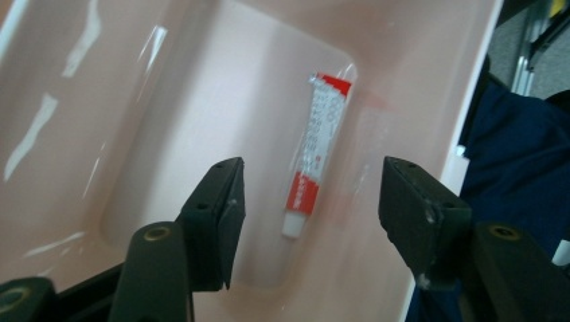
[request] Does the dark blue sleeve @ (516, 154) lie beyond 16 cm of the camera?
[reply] yes
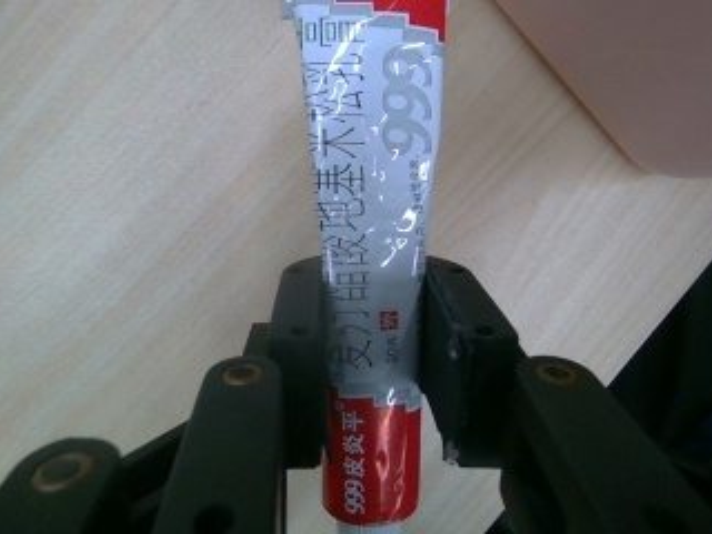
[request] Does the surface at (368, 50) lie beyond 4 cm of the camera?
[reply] yes
